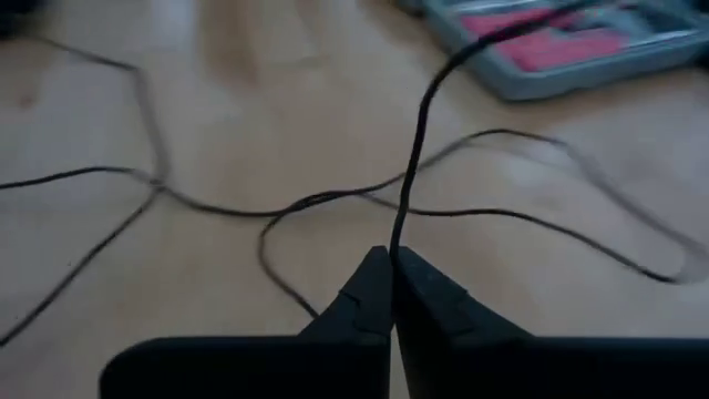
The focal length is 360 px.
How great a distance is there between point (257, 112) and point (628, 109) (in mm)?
248

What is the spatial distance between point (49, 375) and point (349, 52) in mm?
245

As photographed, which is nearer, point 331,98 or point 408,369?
point 408,369

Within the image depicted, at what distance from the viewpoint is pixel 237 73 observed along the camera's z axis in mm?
243

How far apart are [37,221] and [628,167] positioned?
0.308 meters

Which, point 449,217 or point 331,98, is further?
point 331,98

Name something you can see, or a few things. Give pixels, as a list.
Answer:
- thin black wire (412, 166)

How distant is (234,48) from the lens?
0.263 metres

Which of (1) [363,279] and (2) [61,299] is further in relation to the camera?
(2) [61,299]

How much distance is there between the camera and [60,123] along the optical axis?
203mm

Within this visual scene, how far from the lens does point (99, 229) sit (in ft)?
0.531

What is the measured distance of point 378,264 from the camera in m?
0.091

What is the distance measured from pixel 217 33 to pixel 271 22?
1.73 inches

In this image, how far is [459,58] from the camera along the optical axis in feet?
0.808

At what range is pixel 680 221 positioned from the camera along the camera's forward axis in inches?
7.29

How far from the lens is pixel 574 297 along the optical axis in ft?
0.508

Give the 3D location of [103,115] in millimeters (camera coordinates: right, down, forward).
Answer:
(-148, -50, 209)

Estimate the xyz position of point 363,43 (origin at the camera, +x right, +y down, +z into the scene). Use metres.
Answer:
(0.006, -0.121, 0.277)
